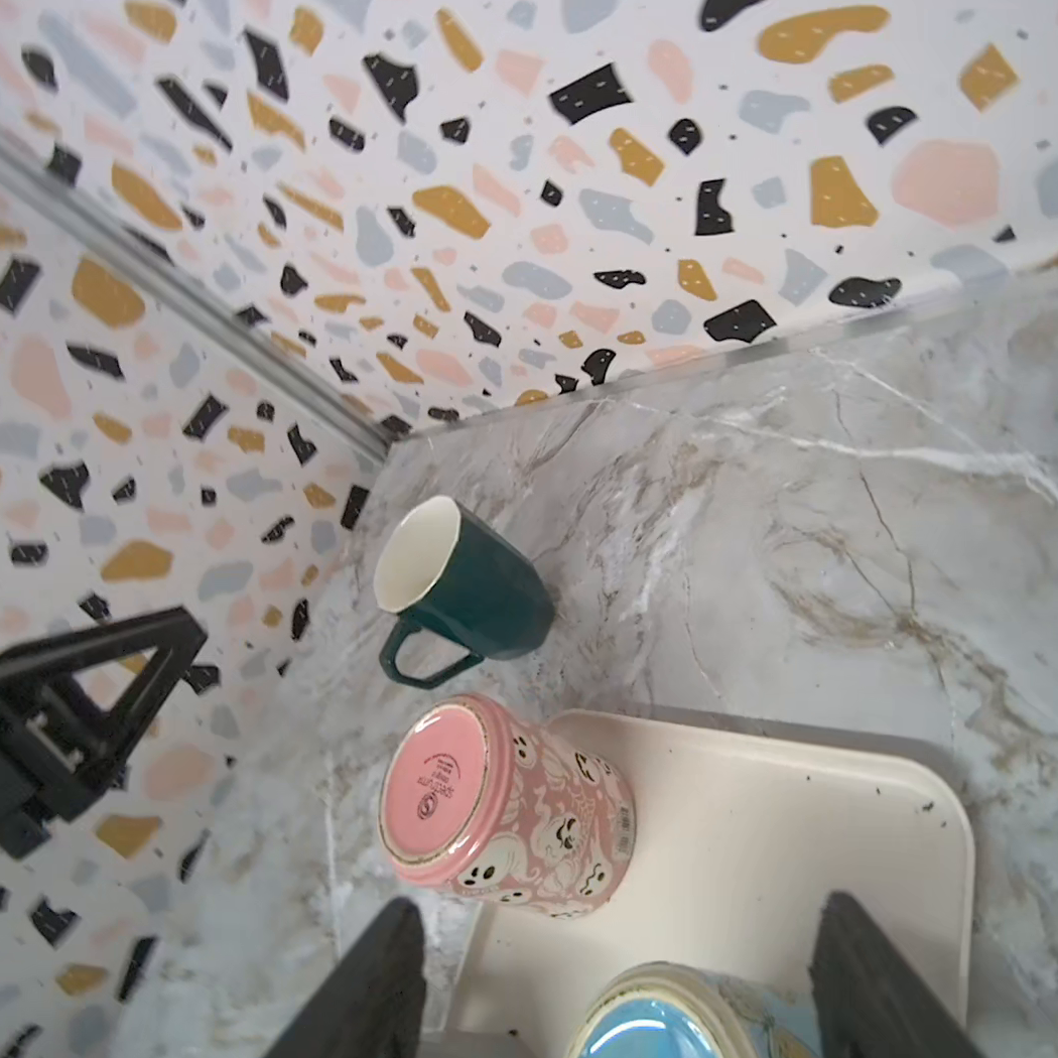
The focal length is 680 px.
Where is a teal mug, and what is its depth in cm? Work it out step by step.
Pixel: (455, 580)
Edge pixels: (385, 611), (525, 558)
Size in the image = √((525 - 385)² + (611 - 558)²) = 150 px
Physical size ≈ 9.8 cm
Depth = focal length · physical size / size in the image = 680 · 9.8 / 150 = 44.4 cm
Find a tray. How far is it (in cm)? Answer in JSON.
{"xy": [771, 823], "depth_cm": 34.3}
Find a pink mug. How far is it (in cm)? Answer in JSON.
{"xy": [503, 811], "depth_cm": 30.9}
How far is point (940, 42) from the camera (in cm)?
34.7
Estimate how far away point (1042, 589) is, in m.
0.321
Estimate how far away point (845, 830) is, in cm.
31.9
